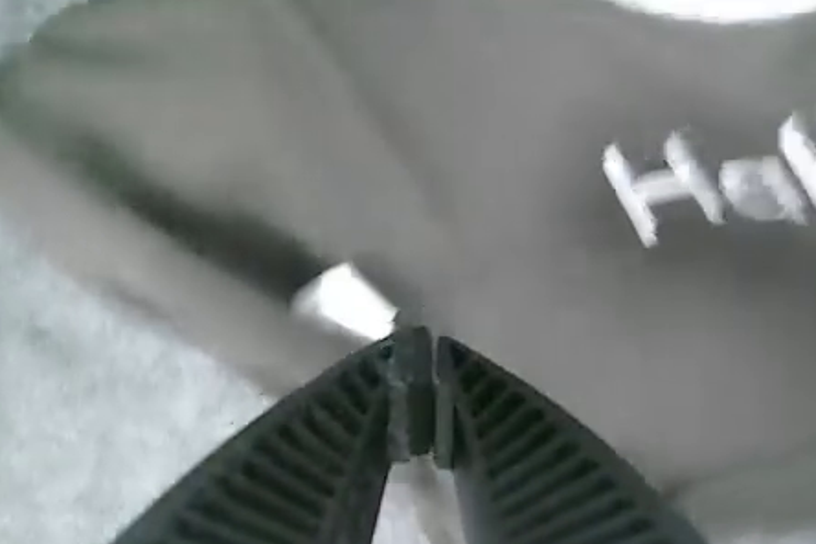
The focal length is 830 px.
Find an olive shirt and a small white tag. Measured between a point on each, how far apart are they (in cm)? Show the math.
Olive shirt: at (434, 129), depth ≈ 16.9 cm
Small white tag: at (350, 302), depth ≈ 16.9 cm
Difference in the image plane ≈ 3.9 cm
Depth difference = 16.9 − 16.9 = 0.0 cm
Straight-line distance = √(difference in the image plane² + depth difference²) = √(3.9² + 0.0²) = 3.9 cm
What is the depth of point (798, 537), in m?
0.214
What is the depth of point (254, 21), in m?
0.155
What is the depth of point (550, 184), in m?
0.174
